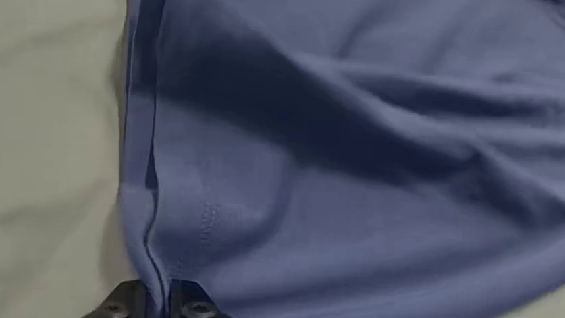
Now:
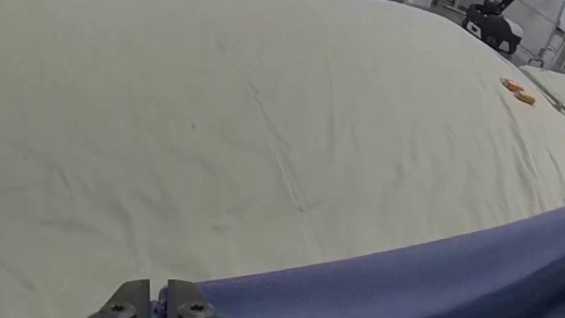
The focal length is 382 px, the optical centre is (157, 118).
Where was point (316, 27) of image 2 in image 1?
out of view
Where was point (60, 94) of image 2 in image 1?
out of view
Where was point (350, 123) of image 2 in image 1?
out of view
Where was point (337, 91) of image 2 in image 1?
out of view
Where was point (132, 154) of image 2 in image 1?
out of view
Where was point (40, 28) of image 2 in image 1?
out of view
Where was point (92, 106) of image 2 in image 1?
out of view
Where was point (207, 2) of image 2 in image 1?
out of view
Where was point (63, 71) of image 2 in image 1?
out of view
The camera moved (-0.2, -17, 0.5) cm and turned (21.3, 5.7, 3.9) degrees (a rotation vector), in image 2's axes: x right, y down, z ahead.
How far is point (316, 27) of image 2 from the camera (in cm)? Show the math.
Match in image 1: out of view, so can't triangulate
Depth ≈ 76.3 cm
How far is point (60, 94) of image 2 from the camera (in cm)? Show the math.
Match in image 1: out of view, so can't triangulate
Depth ≈ 45.5 cm
